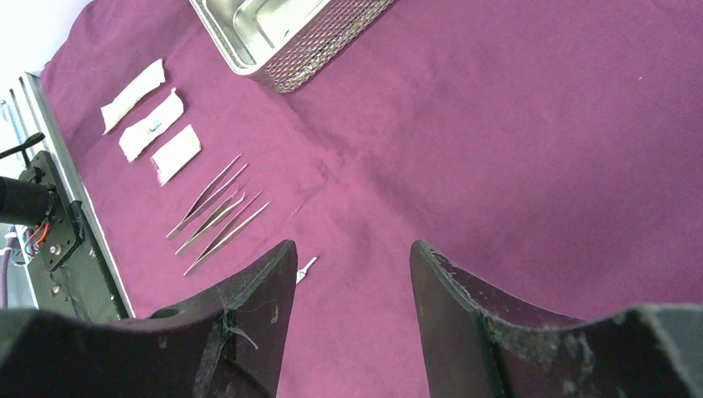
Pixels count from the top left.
Tell me how far it is between the surface at (244, 31) and the surface at (385, 153). Measure in m. Return JSON. Answer: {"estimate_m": 0.252}
Range to the surface at (244, 31)? Measure in m. Return JSON. Answer: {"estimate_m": 0.437}
Estimate the extra distance from the camera to the surface at (385, 153) compared with the surface at (167, 354). Measure in m. Return JSON. Answer: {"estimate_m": 0.292}
How far is the surface at (303, 46) from me, looking through this camera? Measure in m. Return JSON. Answer: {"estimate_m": 0.347}
Give me the range from the camera to the surface at (128, 163). Measure in m. Return JSON. Answer: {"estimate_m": 0.483}
